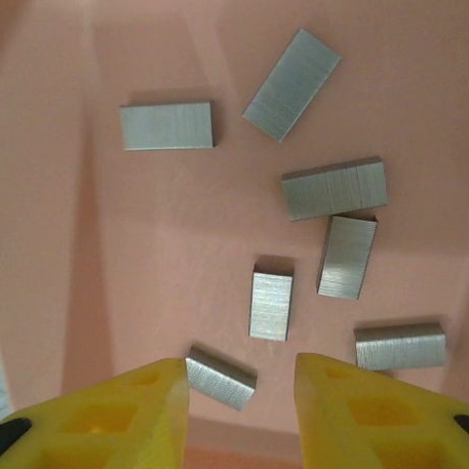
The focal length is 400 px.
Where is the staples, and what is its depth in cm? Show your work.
Location: (333, 187)
Edges: (284, 199), (385, 180)
Apparent span = sqrt((385 - 284)^2 + (199 - 180)^2) = 103 px
Actual span ≈ 2.7 cm
Distance = focal length * actual span / apparent span = 400 * 2.7 / 103 = 10.5 cm
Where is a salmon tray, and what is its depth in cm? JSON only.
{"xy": [31, 244], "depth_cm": 10.1}
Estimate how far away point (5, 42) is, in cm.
8.6
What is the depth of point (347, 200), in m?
0.109
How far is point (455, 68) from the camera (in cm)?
9.8
